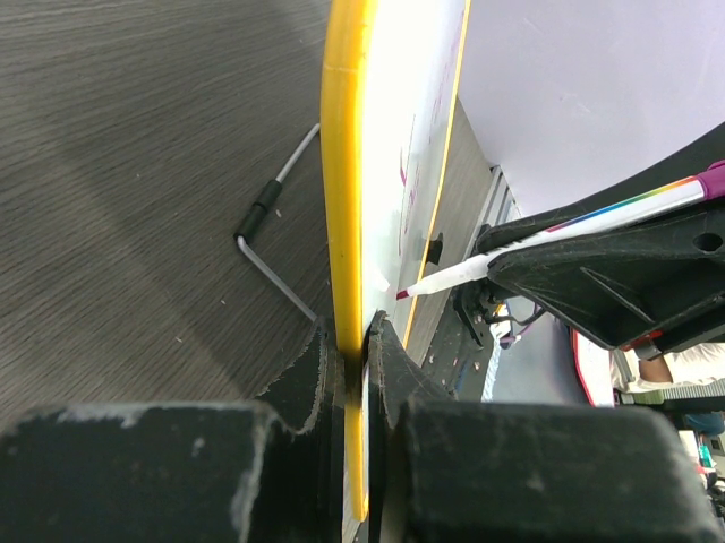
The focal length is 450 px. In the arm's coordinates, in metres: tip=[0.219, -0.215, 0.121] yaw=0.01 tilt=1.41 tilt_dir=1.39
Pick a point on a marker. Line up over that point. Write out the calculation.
Marker: pixel (706, 186)
Where the gripper would land: (175, 374)
Offset right in the picture ~ 0.079 m
Offset up in the picture ~ 0.054 m
Picture right, in the arm's axes = (cos(yaw), sin(yaw)) = (cos(0.01), sin(0.01)) = (1.000, 0.010)
Picture up, in the arm's axes = (-sin(yaw), cos(yaw)) = (-0.010, 1.000)
Move = offset right * picture right + offset up * picture up = 0.079 * (1.000, 0.010) + 0.054 * (-0.010, 1.000) = (0.078, 0.055) m
New position = tip + move = (0.219, -0.215) + (0.078, 0.055) = (0.297, -0.160) m
Distance to move = sqrt(0.078**2 + 0.055**2) = 0.095 m
Already lined up (within 0.02 m)? 0.095 >= 0.02, so no
